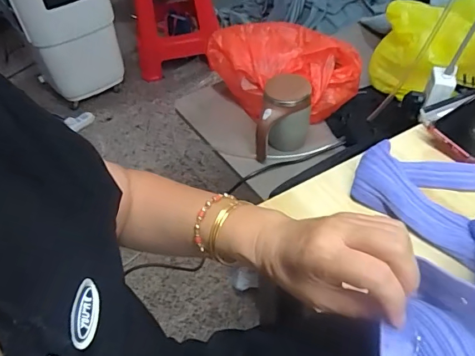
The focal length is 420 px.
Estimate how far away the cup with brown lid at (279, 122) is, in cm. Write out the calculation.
Opposite edges: (275, 75), (262, 162)
Physical span: about 17.4 cm
Span in pixels = sqrt((275 - 262)^2 + (162 - 75)^2) = 88 px
Distance from the camera = focal length * physical span / span in pixels = 420 * 17.4 / 88 = 83.0 cm
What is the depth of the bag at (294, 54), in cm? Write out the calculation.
Opposite edges: (206, 54), (362, 64)
Physical span: about 35.0 cm
Span in pixels = sqrt((362 - 206)^2 + (64 - 54)^2) = 156 px
Distance from the camera = focal length * physical span / span in pixels = 420 * 35.0 / 156 = 94.2 cm
